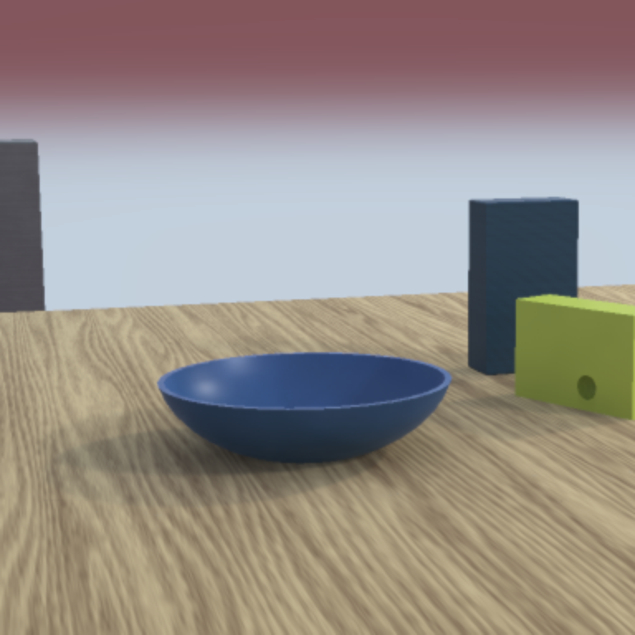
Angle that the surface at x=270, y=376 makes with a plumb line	34°
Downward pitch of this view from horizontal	9°
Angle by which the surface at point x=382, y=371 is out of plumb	28°
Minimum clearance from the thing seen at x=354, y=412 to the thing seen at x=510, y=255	12.4 cm
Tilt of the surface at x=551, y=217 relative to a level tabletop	90°
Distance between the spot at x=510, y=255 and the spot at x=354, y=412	24.9 cm
